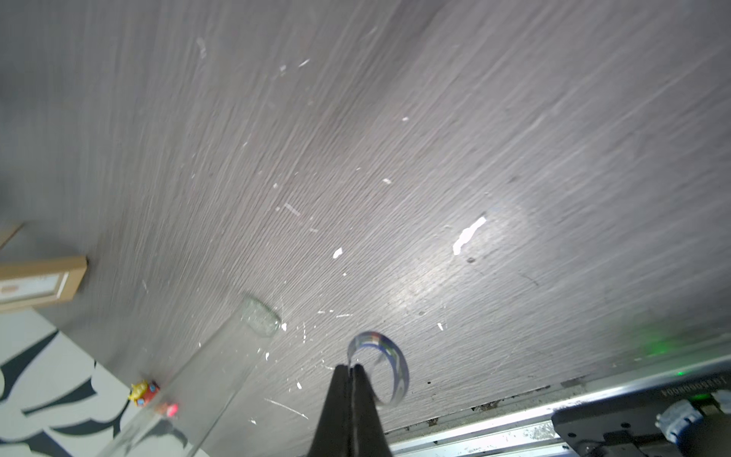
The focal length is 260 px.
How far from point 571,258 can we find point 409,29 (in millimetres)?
174

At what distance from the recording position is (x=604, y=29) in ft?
0.408

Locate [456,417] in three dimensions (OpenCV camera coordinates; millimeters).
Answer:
(116, 198, 288)

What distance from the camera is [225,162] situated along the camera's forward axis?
0.239m

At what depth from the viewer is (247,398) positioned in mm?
453

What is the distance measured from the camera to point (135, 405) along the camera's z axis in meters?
0.666

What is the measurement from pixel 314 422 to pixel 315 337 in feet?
0.617

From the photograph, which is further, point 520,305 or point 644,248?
point 520,305

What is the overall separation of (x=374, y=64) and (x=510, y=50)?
7.6 centimetres

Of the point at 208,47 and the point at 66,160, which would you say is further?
the point at 66,160

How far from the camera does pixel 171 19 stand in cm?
19.6

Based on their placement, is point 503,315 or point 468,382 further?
point 468,382

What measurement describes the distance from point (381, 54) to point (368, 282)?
0.172m

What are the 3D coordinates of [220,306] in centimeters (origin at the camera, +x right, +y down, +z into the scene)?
(-18.3, 9.8, 35.0)

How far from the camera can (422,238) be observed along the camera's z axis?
0.205 meters

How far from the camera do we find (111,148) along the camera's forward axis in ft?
0.939

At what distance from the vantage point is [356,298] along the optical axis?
25.8cm
